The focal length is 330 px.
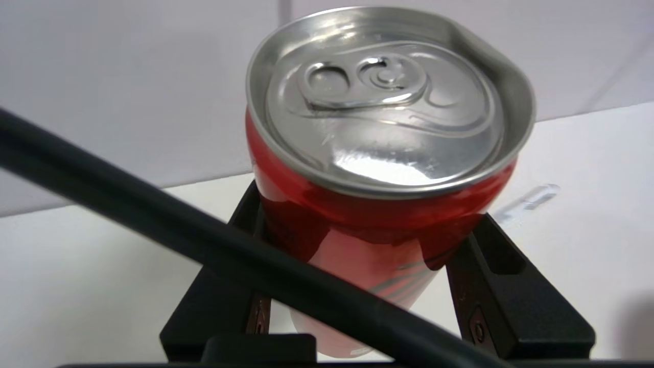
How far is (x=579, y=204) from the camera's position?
0.347m

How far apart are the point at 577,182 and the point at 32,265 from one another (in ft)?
1.764

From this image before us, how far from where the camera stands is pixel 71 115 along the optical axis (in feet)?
0.755

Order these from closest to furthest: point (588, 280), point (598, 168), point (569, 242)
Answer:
point (588, 280), point (569, 242), point (598, 168)

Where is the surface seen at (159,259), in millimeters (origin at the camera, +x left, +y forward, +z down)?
(142, 279, 62)

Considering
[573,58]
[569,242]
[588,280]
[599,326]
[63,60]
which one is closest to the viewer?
[63,60]

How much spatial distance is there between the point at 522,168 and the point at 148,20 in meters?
0.385

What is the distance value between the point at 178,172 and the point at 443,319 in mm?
266

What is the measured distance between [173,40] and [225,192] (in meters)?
0.153

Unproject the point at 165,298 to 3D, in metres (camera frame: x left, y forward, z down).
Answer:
(0.127, 0.259, 0.089)

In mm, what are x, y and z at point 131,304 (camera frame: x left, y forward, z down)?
(152, 254, 92)

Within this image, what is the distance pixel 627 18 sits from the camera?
1.039 ft

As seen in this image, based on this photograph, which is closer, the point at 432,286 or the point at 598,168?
the point at 432,286

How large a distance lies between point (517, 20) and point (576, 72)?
14.6cm

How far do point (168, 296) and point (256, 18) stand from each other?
21.7cm

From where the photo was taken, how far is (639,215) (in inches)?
13.51

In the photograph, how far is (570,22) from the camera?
0.973 feet

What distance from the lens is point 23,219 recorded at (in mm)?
292

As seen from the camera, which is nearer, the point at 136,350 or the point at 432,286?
the point at 136,350

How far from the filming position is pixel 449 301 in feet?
0.896

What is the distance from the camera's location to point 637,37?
34.3 cm

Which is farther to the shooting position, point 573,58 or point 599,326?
point 573,58

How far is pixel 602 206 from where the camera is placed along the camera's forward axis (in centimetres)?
34.7
